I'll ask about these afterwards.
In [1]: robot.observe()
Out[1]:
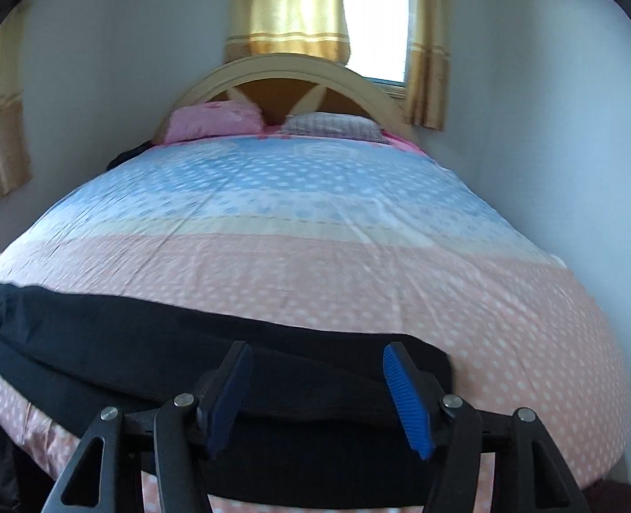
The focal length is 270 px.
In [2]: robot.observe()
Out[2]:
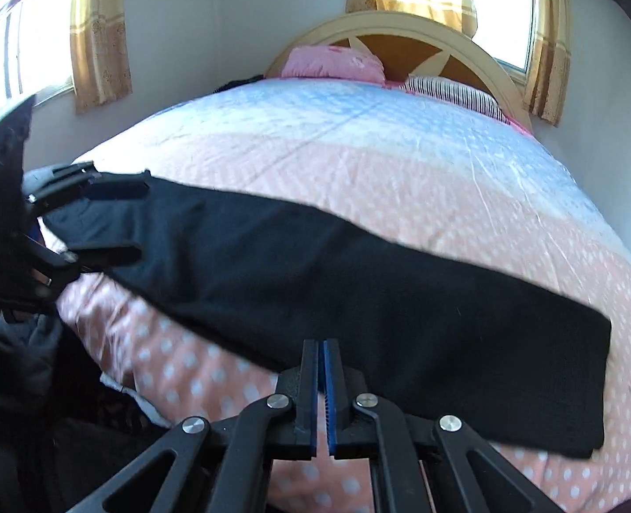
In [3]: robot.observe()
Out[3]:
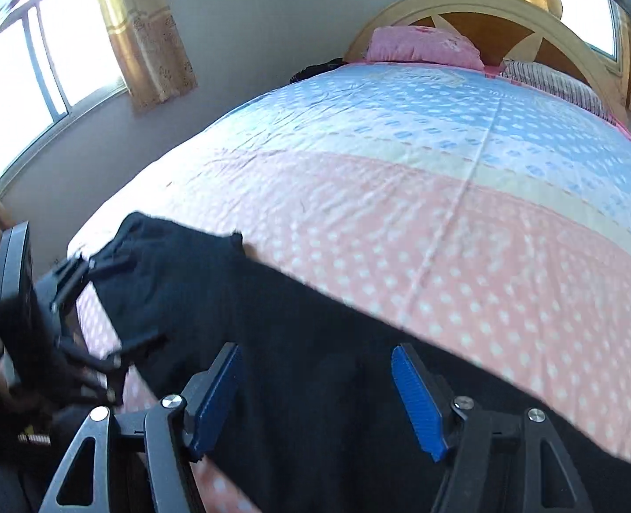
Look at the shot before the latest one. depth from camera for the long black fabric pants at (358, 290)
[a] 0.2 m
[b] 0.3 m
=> a
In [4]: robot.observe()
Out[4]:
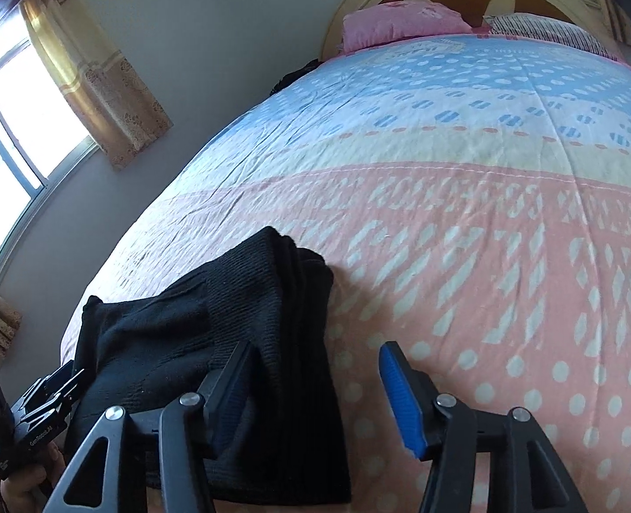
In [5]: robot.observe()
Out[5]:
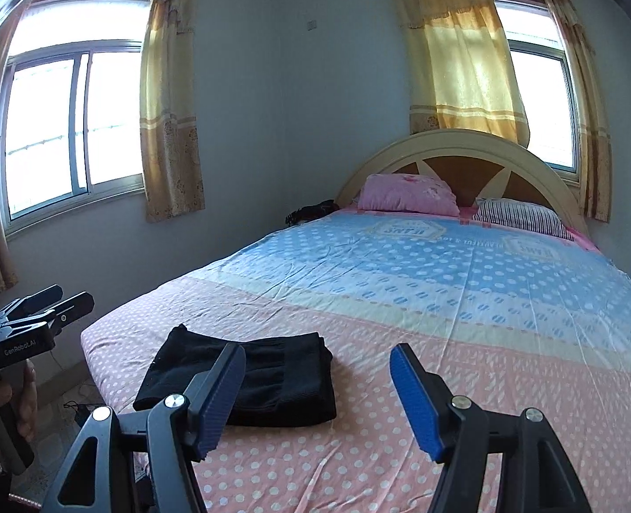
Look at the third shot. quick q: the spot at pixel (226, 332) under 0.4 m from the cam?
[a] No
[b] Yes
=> b
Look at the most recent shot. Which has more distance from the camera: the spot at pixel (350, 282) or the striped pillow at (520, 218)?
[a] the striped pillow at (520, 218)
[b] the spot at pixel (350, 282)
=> a
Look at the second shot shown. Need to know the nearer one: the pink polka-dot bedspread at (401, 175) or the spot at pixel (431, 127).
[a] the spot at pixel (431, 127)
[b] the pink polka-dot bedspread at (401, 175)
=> b
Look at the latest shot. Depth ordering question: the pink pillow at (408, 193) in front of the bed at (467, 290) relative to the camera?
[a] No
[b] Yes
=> a
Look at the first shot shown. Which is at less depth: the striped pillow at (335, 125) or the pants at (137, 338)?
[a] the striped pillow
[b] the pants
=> b
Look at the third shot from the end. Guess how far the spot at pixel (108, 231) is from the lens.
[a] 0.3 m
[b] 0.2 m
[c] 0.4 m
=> c
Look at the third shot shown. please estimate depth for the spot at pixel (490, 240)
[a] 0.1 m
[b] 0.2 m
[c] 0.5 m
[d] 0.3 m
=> b
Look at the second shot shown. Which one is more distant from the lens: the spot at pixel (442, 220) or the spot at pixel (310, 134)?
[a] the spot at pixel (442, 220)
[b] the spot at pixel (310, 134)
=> b
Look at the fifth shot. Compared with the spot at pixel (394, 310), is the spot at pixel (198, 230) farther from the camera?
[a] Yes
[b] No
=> a
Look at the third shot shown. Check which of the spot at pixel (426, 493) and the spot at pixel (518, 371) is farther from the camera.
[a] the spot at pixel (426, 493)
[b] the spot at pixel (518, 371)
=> b
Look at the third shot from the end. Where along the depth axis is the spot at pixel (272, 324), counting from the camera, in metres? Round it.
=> 0.2 m.
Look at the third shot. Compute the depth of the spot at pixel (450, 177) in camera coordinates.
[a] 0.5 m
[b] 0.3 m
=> b
